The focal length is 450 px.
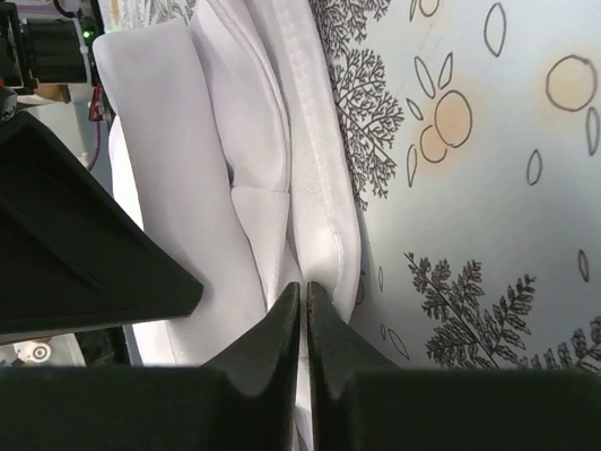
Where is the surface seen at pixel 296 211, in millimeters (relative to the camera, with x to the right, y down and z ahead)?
(-1, -4, 140)

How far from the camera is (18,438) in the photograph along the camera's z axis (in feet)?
0.10

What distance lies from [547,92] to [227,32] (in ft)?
0.36

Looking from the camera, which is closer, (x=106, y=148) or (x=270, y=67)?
(x=270, y=67)

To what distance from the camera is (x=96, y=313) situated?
0.442ft

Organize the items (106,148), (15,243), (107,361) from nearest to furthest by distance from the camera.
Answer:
(15,243) → (106,148) → (107,361)

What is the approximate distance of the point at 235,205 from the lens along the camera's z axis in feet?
0.54

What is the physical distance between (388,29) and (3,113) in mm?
104

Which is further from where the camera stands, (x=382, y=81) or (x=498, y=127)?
(x=382, y=81)

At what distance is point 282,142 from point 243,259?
1.92 inches

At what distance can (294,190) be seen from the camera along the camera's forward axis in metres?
0.14

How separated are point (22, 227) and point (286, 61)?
0.09m

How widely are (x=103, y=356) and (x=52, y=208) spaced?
1.08 m

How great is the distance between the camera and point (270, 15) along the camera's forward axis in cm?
12.6

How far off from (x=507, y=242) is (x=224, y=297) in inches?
4.20

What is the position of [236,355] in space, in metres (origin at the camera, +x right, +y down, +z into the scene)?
(-0.012, 0.025, 0.086)

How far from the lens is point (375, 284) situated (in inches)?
4.83

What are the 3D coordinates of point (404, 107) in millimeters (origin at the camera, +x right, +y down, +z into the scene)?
(24, -27, 102)

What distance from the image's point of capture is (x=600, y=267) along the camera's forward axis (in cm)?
7.0

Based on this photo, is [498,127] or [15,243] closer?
[498,127]

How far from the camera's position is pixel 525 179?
79 millimetres

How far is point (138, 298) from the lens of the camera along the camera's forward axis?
0.474ft

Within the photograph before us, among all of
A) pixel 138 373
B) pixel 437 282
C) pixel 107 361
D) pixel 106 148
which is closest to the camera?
pixel 138 373
